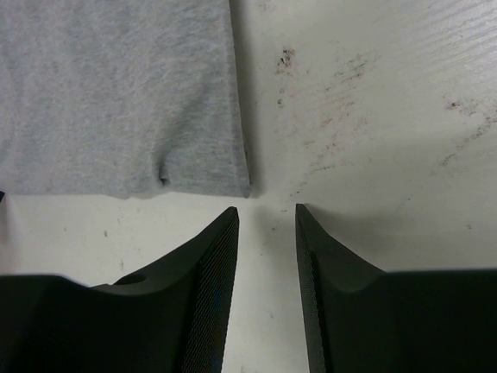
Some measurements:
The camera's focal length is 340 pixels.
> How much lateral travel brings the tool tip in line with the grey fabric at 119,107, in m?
Left: 0.094 m
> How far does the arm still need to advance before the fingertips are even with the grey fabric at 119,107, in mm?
86 mm
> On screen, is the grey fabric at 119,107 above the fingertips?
Yes
